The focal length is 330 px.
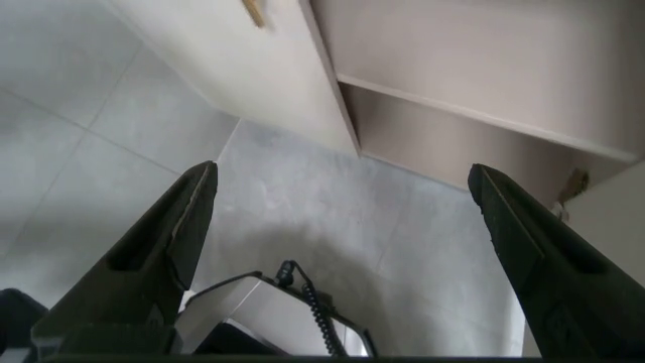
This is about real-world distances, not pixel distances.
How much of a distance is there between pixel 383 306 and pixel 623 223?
481 millimetres

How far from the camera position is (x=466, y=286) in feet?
2.252

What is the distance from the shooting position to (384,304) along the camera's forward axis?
724 mm

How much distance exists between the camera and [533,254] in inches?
3.27

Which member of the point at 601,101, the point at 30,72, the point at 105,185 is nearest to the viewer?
the point at 601,101

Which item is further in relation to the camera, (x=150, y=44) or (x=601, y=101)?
(x=150, y=44)

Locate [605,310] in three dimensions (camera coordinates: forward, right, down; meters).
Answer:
(0.064, 0.055, 0.025)

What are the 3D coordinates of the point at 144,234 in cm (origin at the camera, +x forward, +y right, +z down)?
(8.3, -4.4, 1.4)

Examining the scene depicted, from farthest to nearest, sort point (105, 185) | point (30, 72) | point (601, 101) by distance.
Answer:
point (105, 185) > point (30, 72) > point (601, 101)

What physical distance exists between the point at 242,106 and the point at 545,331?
748 mm

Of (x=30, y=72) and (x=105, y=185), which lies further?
(x=105, y=185)

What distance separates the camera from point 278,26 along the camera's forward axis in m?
0.378

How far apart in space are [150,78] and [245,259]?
476mm

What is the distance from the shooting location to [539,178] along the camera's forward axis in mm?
595

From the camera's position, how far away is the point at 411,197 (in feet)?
2.519

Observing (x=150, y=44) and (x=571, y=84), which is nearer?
(x=571, y=84)

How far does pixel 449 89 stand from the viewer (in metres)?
0.415

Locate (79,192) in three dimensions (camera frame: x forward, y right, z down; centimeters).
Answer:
(66.1, -48.5, 2.7)

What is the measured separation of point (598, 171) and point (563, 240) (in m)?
0.477

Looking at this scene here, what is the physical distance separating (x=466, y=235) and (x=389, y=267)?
17.9 centimetres

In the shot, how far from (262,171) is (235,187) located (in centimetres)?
8.9

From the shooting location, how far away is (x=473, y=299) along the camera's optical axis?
67.6 centimetres

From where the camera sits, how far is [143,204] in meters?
0.808
